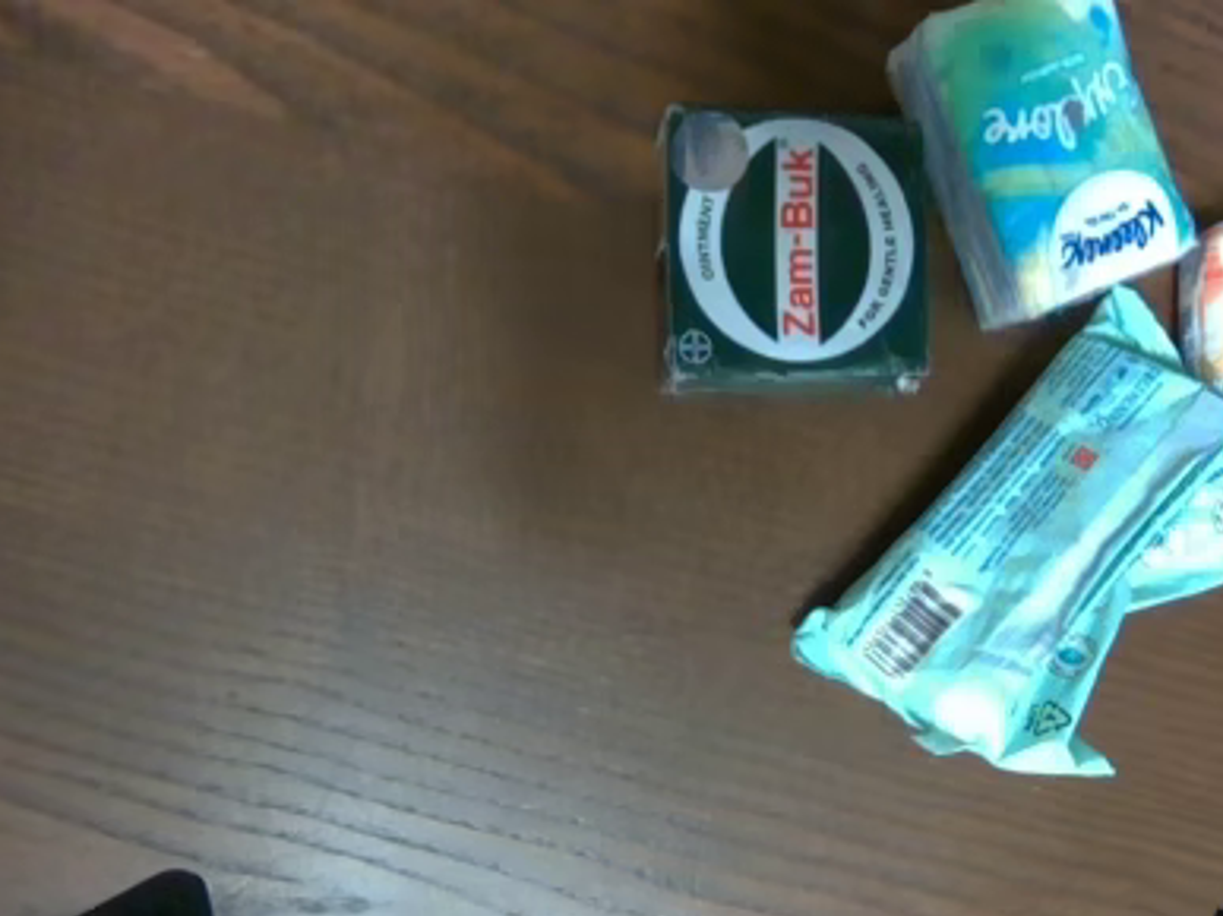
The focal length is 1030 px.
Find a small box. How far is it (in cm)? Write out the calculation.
Pixel: (797, 187)
Edge pixels: (792, 116), (796, 391)
Size in the image = sqrt((796 - 792)^2 + (391 - 116)^2) = 275 px
Actual size ≈ 6.3 cm
Depth = focal length * actual size / size in the image = 1030 * 6.3 / 275 = 23.6 cm
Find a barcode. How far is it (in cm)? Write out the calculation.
Pixel: (930, 614)
Edge pixels: (882, 672), (941, 594)
Size in the image = sqrt((941 - 882)^2 + (672 - 594)^2) = 98 px
Actual size ≈ 2.3 cm
Depth = focal length * actual size / size in the image = 1030 * 2.3 / 98 = 24.2 cm
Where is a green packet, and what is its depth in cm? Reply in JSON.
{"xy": [1126, 500], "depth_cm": 24.1}
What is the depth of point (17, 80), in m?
0.236
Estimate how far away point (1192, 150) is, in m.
0.277
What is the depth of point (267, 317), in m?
0.246
